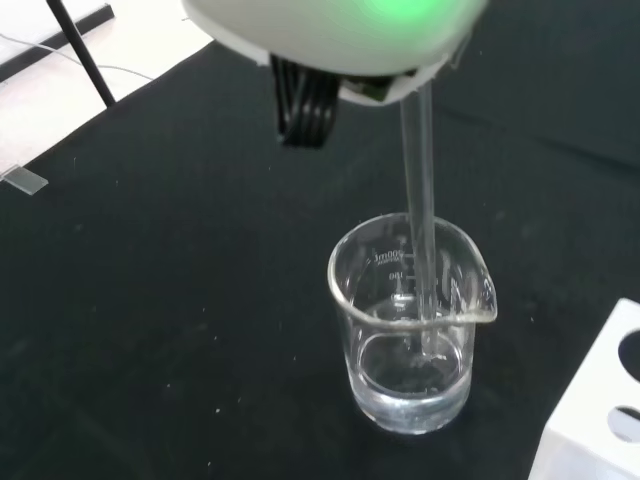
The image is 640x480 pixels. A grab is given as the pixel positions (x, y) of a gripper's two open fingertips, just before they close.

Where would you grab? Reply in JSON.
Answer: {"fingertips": [[314, 307], [509, 303]]}

